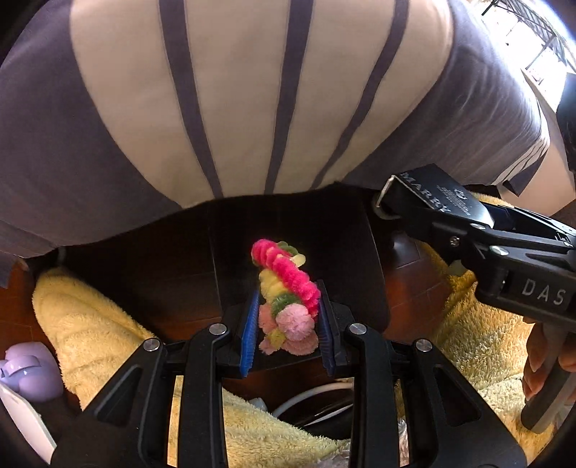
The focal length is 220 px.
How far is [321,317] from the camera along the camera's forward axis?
9.3 centimetres

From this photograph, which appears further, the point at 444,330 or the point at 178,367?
the point at 444,330

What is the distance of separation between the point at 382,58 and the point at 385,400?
152 mm

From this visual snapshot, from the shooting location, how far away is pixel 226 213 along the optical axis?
237mm

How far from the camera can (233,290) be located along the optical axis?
21.5cm

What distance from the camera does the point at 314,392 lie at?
332 millimetres

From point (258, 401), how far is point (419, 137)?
0.49 meters

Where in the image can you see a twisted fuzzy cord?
(286, 295)

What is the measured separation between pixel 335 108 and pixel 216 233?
171 mm

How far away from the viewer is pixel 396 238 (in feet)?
1.75

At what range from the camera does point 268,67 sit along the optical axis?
0.09 m

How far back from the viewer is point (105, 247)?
34.9cm

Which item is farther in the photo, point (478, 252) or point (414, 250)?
point (414, 250)

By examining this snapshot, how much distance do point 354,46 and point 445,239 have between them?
0.11 metres

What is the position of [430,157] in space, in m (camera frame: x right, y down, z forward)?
(0.154, -0.082, 0.198)

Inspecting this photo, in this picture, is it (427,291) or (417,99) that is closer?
(417,99)

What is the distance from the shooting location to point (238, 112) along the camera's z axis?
0.359ft

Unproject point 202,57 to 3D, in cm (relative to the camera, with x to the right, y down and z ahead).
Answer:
(-3.8, -7.7, 7.0)
